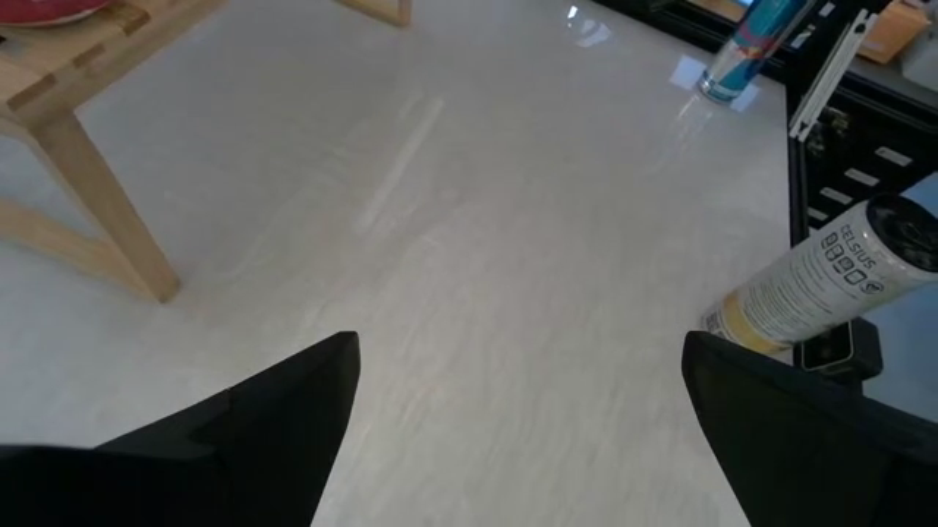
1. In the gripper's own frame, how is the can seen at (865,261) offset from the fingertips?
21.2 centimetres right, then 3.2 centimetres down, then 15.6 centimetres forward
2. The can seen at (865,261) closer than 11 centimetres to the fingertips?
No
